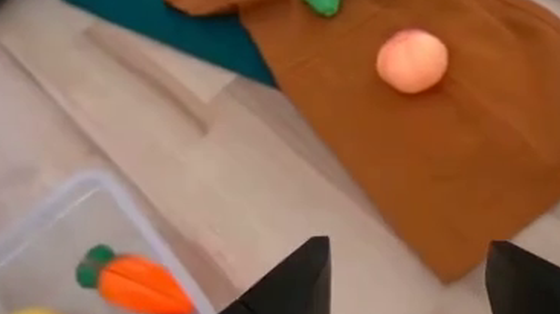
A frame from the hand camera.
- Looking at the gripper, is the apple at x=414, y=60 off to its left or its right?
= right
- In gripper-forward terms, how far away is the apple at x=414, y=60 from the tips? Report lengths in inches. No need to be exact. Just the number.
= 12
